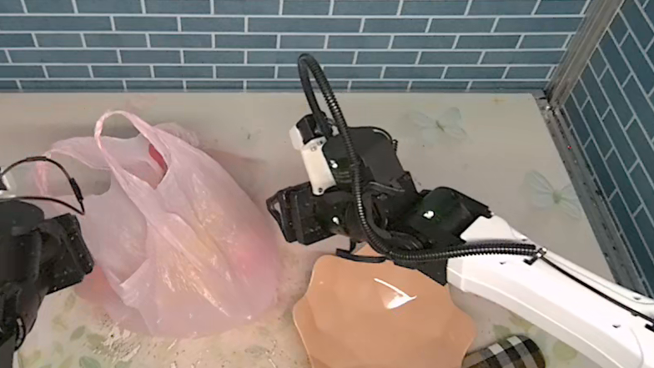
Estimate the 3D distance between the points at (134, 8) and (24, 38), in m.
0.232
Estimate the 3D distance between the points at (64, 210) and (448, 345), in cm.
65.1
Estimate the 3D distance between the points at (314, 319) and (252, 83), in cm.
53.3
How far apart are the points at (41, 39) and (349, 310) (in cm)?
74.9
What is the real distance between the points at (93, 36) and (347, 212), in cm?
69.7
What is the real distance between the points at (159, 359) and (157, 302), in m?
0.126
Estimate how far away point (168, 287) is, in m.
0.838
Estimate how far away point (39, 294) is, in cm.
56.8
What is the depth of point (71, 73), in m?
1.247
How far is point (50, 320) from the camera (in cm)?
92.8
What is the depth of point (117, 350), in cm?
90.2
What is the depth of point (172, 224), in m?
0.844
